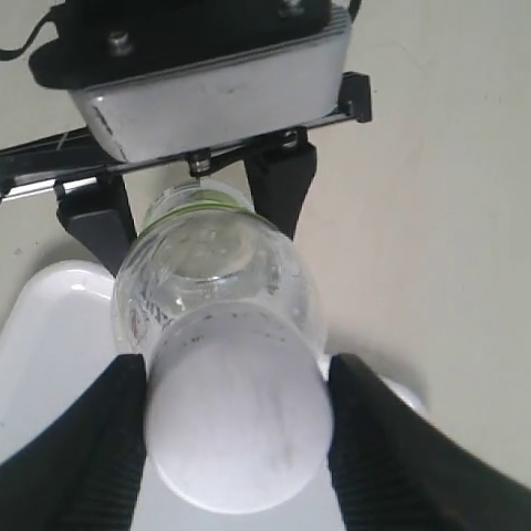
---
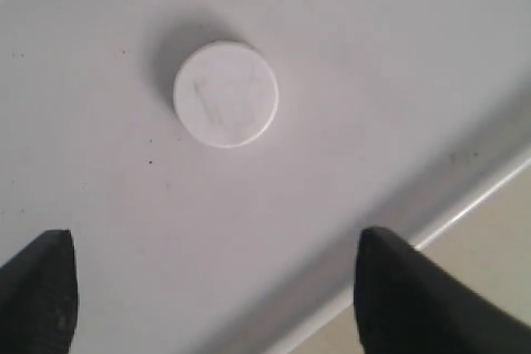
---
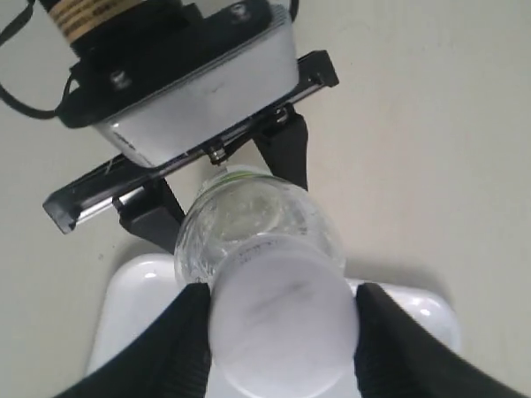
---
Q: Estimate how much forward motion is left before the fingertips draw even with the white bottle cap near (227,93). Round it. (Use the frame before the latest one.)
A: ~10 cm.
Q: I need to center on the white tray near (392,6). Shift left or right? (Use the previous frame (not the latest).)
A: Right.
